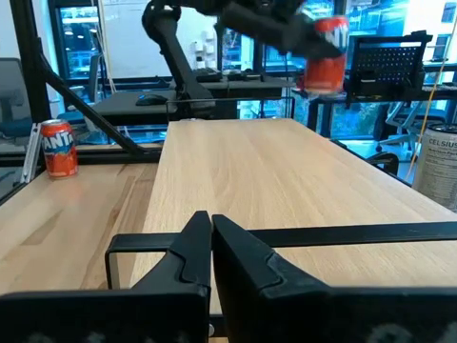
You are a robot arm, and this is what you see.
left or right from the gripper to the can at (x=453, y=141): Right
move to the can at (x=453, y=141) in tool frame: Right by 0.288 m, down by 0.032 m, forward by 0.238 m
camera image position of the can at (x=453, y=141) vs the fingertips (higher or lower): Higher
